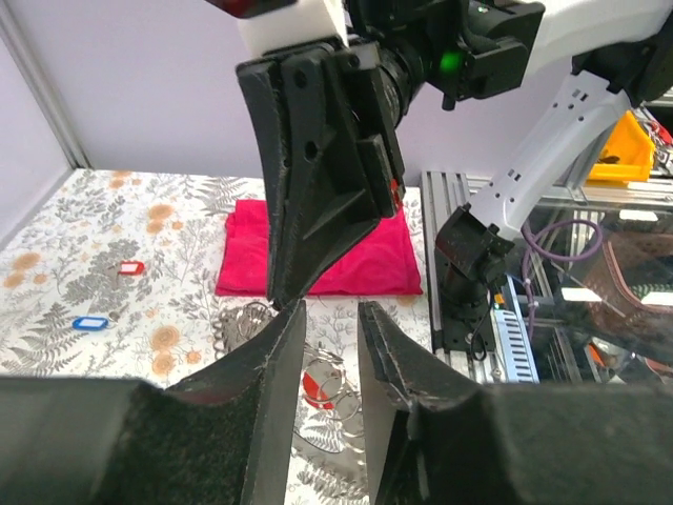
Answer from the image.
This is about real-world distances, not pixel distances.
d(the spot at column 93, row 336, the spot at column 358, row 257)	40cm
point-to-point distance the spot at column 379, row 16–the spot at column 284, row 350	22cm
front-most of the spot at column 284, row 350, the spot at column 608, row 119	The spot at column 284, row 350
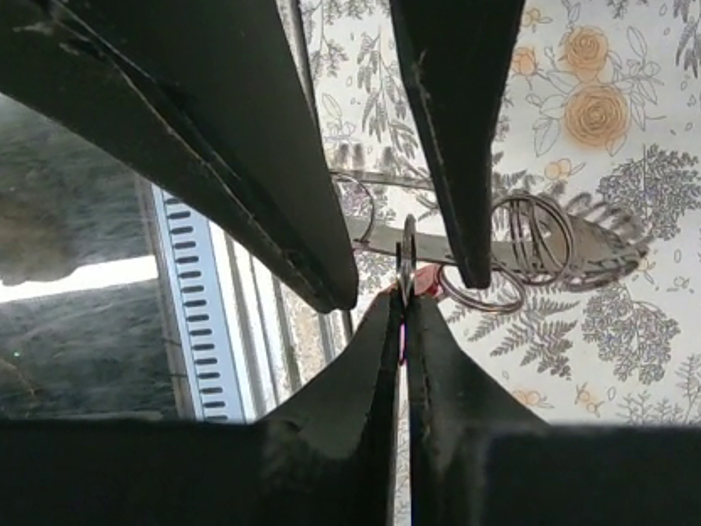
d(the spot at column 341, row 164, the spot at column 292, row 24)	10cm
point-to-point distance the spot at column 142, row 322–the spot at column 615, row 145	36cm
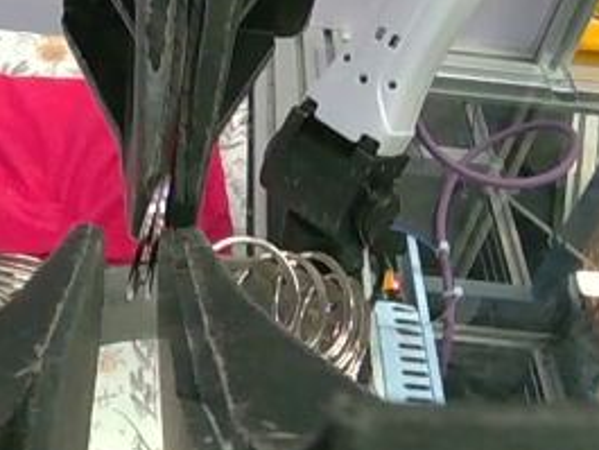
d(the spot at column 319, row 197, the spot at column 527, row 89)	40cm
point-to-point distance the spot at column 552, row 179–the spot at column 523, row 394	19cm
